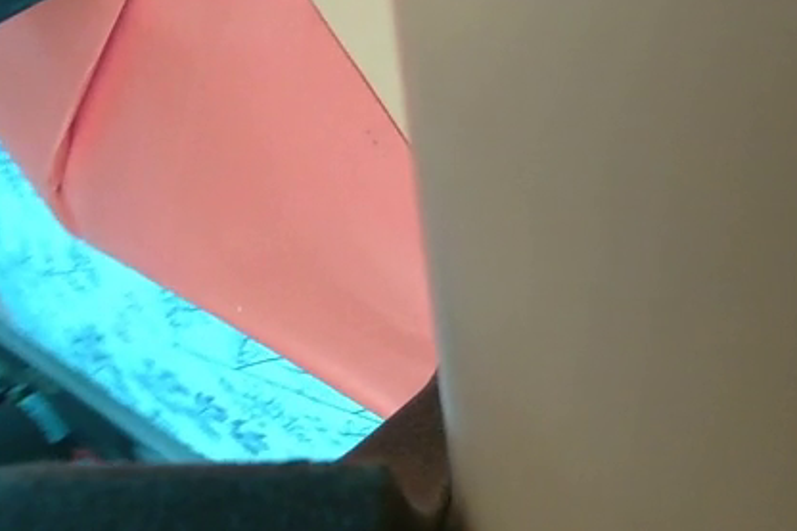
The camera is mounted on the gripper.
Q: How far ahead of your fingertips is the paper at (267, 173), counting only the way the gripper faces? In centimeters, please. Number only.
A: 3.6
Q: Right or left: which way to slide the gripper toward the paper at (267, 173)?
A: left
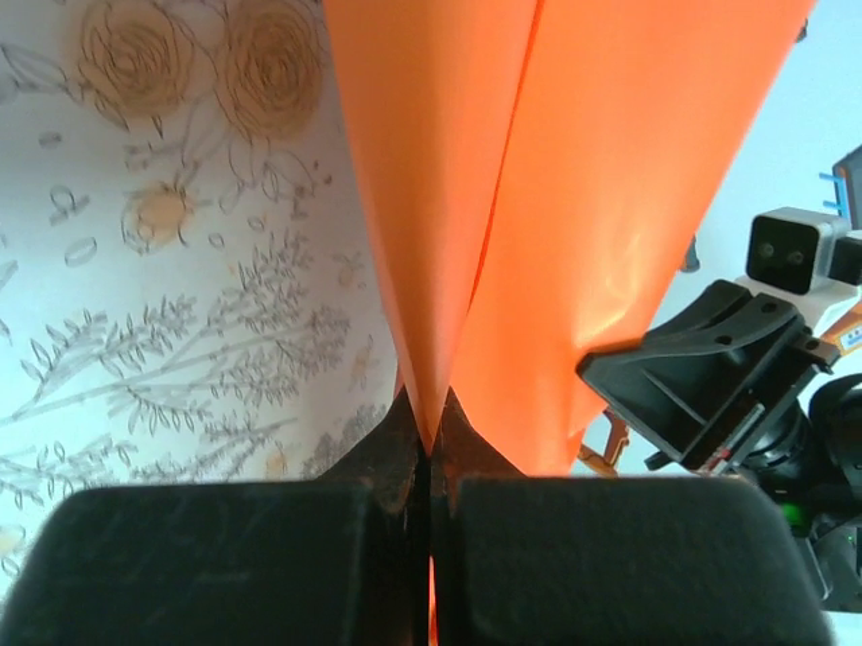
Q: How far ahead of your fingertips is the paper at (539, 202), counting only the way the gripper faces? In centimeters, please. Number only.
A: 7.6
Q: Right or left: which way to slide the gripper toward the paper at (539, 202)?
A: right
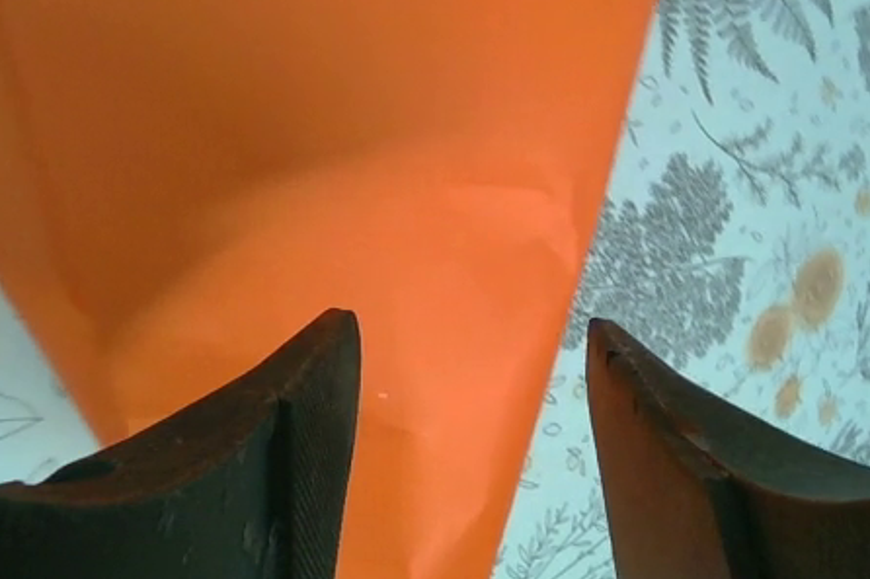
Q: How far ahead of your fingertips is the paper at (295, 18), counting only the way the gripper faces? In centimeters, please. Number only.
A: 8.9
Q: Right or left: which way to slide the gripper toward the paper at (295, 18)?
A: left
